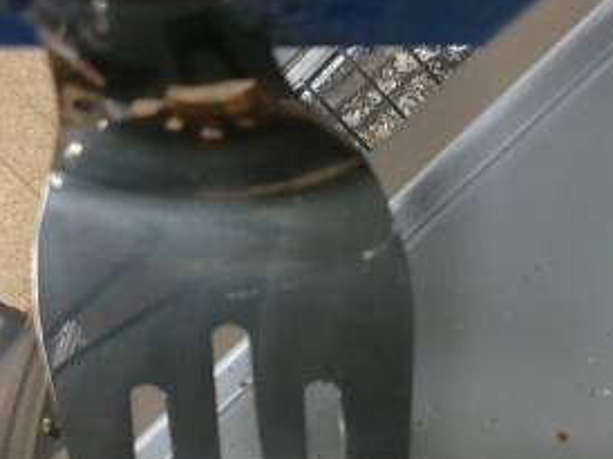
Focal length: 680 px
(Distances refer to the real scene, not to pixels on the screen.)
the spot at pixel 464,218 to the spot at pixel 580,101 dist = 35 mm.
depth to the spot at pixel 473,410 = 165 mm.
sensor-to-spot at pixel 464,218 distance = 152 mm.
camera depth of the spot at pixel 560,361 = 162 mm.
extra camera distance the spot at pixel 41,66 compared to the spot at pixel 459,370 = 219 mm.
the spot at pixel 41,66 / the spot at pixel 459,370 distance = 310 mm.
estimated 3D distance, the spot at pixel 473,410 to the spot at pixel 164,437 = 74 mm.
